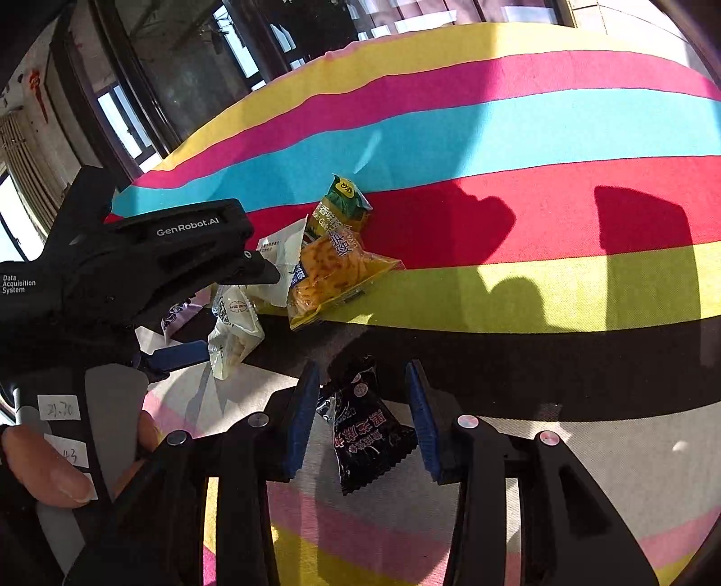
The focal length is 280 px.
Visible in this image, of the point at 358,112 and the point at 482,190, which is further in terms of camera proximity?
the point at 358,112

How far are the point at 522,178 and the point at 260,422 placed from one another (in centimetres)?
19.4

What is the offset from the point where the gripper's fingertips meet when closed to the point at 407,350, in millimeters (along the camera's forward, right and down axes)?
(17, 23, -9)

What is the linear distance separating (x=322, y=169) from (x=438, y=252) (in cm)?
12.8

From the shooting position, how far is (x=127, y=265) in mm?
72

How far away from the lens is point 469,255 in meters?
0.16

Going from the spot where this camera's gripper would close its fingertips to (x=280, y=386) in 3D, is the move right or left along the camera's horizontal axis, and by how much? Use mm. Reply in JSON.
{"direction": "left", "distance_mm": 52}

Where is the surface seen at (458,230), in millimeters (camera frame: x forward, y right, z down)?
(168, 62, -45)

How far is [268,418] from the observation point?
0.08 metres

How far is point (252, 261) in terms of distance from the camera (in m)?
0.14

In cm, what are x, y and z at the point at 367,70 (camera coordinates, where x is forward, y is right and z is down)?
(18.2, 0.4, -20.0)

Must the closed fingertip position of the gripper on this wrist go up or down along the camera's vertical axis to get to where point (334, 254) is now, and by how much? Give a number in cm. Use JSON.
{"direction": "up", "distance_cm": 6.3}

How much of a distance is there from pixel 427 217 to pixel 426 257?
3.1 centimetres

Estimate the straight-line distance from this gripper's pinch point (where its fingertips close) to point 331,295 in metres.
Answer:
0.06

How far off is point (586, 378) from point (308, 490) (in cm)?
14.4

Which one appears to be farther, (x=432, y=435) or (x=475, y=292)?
(x=475, y=292)

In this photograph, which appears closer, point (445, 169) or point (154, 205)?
point (445, 169)

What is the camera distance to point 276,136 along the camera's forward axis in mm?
237

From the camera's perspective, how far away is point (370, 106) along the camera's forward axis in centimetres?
19.1

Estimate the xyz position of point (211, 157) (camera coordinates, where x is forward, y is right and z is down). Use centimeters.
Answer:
(29.0, -19.8, -18.8)

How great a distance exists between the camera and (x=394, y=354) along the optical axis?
0.15 metres

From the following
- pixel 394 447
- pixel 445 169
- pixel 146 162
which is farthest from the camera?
pixel 146 162

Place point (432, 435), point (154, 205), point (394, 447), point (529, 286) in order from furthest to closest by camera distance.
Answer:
point (154, 205) > point (529, 286) > point (394, 447) > point (432, 435)

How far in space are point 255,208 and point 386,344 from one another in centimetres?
20.5

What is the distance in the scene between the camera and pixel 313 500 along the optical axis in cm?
10.6

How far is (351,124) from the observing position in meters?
0.20

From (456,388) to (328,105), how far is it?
246 mm
